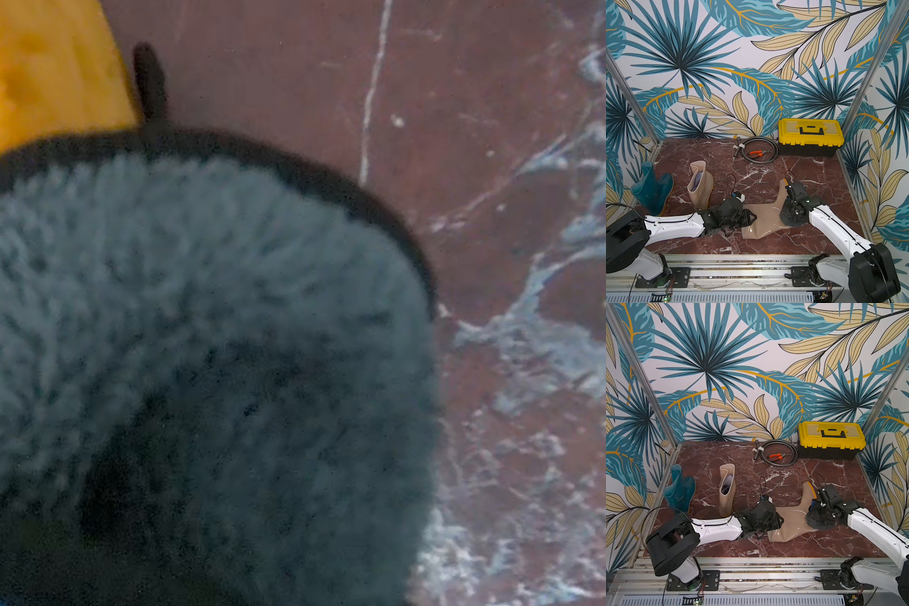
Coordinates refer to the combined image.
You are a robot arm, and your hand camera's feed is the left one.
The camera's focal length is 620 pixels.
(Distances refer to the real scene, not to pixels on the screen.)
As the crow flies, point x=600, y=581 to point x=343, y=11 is 13 cm.
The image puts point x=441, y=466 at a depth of 16 cm.
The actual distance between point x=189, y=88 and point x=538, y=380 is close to 9 cm.
